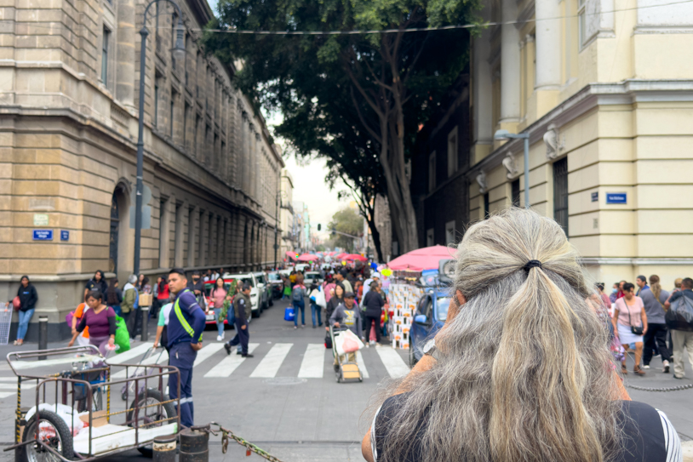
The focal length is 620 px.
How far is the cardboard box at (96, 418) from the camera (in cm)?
647.9
